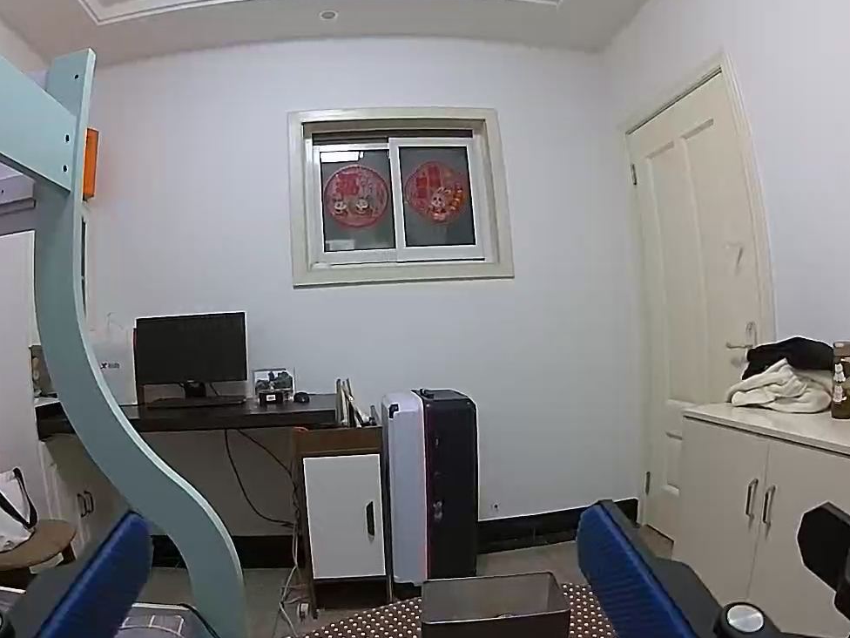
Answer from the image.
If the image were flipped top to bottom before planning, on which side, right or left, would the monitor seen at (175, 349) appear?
left
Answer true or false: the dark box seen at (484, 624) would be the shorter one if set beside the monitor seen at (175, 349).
true
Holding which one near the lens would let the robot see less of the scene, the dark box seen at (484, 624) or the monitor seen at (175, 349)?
the monitor
